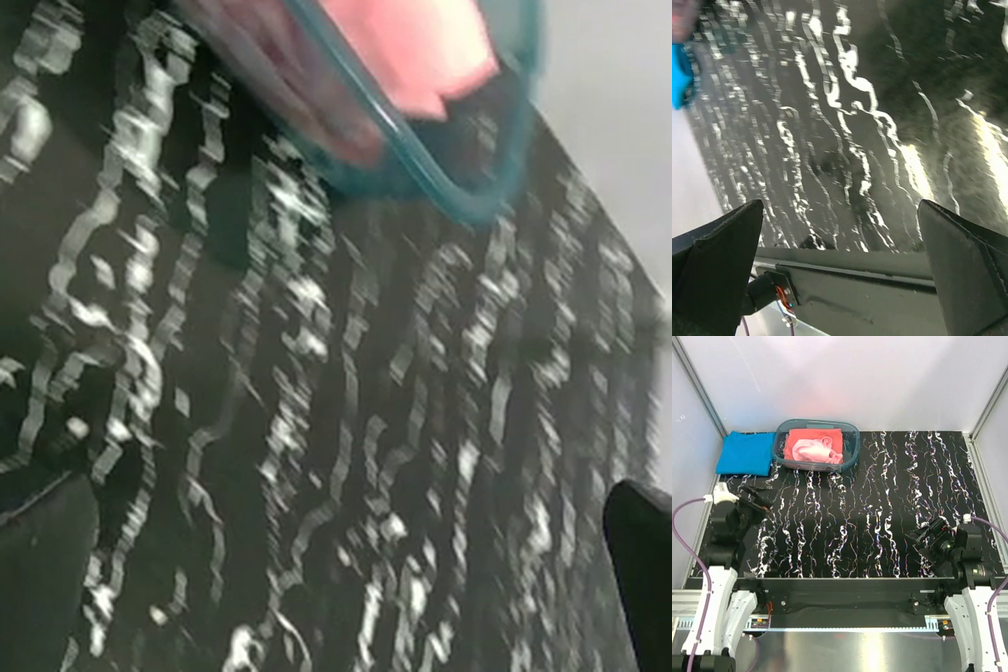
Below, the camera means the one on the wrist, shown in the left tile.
how much farther the tub at pixel 479,151 is than the spot at pixel 229,141 = 2.9 in
the tub at pixel 479,151 / the spot at pixel 229,141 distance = 6.2 in
depth at the spot at pixel 158,329 = 16.1 in
